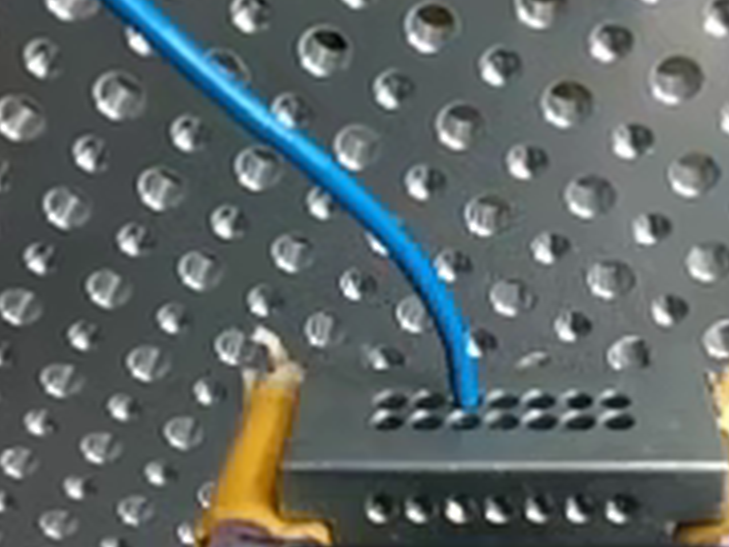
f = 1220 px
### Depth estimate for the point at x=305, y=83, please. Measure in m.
0.225 m

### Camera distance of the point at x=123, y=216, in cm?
24.6 cm

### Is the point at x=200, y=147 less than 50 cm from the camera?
yes

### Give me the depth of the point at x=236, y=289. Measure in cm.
25.3 cm

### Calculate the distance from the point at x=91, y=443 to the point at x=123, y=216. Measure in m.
0.065 m

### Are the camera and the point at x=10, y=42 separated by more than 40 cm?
no

